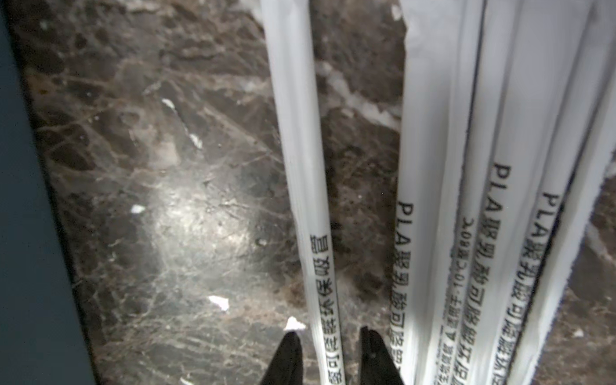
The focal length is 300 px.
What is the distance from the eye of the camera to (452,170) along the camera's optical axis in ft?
0.282

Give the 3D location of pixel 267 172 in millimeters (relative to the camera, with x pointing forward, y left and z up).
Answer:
(93, 12, 6)

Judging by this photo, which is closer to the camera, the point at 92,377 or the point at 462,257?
the point at 462,257

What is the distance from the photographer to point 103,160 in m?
0.092

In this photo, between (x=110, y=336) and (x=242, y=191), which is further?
(x=110, y=336)

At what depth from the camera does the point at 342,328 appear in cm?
11.4

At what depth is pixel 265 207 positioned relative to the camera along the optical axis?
3.84 inches

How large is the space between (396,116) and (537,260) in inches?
2.64

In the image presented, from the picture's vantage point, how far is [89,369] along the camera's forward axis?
120 millimetres

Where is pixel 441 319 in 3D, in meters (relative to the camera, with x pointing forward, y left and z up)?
(0.105, -0.048, -0.042)

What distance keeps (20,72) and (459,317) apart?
152mm

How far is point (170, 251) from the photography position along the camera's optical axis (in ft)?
0.337

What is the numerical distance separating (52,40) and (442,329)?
146 mm

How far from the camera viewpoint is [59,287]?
10.2 centimetres

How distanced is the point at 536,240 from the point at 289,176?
83mm

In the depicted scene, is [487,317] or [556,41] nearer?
[556,41]

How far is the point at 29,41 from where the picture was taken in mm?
81

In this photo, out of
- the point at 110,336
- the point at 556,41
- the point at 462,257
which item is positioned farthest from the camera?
the point at 110,336

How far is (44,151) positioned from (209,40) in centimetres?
5.8

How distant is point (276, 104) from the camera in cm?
8.4

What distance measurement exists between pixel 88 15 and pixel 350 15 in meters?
0.068

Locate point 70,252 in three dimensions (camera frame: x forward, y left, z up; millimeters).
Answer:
(104, 78, -18)

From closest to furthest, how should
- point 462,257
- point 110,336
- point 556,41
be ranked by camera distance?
1. point 556,41
2. point 462,257
3. point 110,336
